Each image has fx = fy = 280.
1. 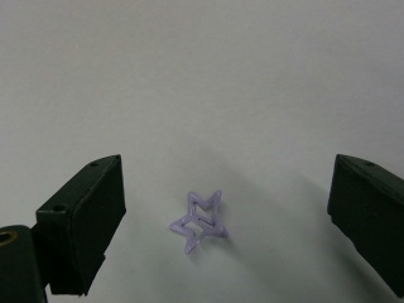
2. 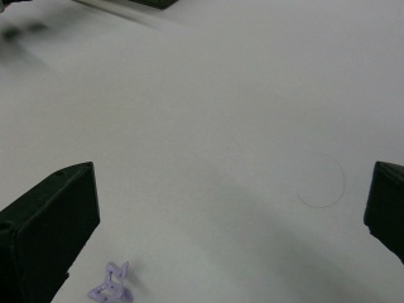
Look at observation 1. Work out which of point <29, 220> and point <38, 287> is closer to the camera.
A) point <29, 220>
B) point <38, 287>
B
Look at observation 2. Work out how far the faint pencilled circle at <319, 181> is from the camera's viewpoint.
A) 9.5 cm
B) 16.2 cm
B
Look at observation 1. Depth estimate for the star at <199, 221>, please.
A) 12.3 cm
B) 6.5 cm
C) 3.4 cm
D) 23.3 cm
A
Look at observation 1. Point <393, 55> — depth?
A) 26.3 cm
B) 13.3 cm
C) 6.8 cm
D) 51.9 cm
B
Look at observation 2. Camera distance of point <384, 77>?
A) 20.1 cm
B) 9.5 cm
A
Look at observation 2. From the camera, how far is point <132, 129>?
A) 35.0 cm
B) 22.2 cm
B
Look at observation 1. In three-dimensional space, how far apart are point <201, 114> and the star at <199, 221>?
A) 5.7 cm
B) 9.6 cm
A
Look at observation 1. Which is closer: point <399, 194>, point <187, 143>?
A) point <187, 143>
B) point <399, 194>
B
